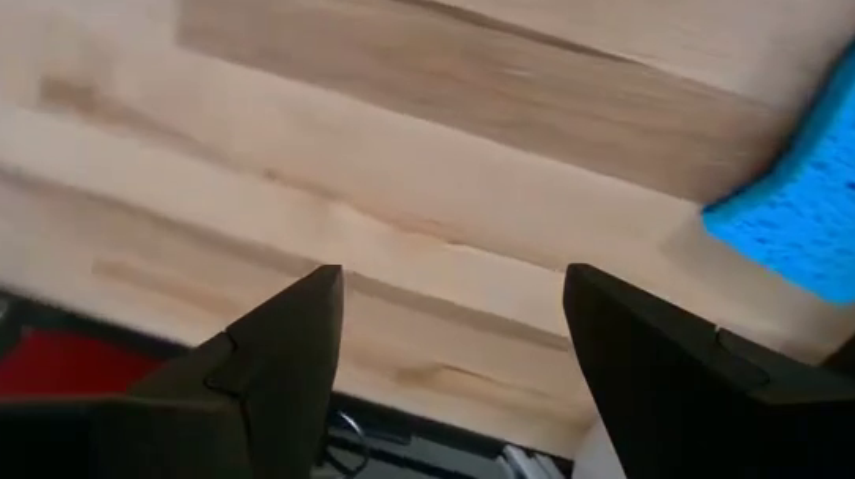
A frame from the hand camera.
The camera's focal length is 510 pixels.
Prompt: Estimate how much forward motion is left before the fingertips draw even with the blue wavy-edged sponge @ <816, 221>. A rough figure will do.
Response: 6 cm

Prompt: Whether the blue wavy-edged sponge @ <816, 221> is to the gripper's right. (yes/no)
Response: Yes

